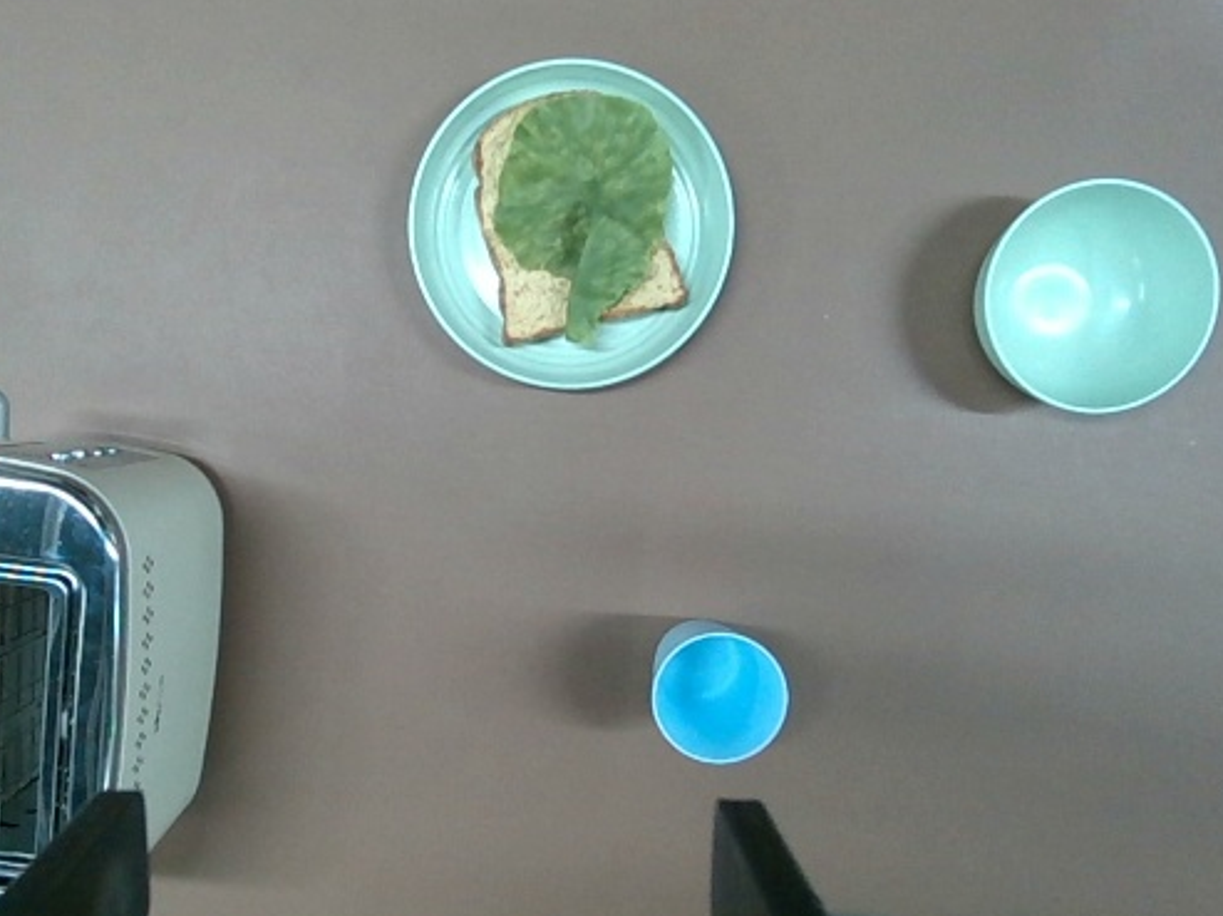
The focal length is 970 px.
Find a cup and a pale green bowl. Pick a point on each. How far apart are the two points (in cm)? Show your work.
Cup: at (718, 698), depth ≈ 60.7 cm
Pale green bowl: at (1097, 284), depth ≈ 59.4 cm
Difference in the image plane ≈ 35.0 cm
Depth difference = 60.7 - 59.4 = 1.3 cm
Total distance = sqrt(difference in the image plane^2 + depth difference^2) = sqrt(35.0^2 + 1.3^2) = 35.0 cm
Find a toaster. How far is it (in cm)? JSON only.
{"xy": [68, 562], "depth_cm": 45.7}
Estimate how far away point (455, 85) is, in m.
0.608
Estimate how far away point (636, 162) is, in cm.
57.9
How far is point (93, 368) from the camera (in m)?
0.628
